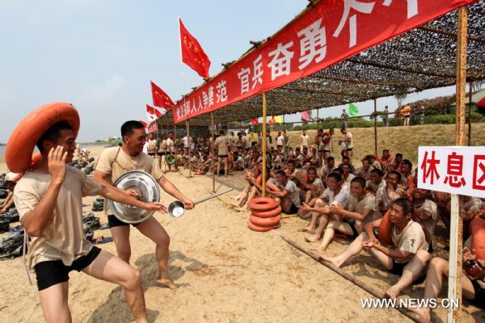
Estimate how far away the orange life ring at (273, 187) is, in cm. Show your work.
Edges: (266, 184), (280, 190)
Physical size ~ 37.8 cm
Apparent size = sqrt((280 - 266)**2 + (190 - 184)**2) = 15 px
Focal length ~ 240 px
Depth = focal length * physical size / apparent size = 240 * 37.8 / 15 = 604.8 cm
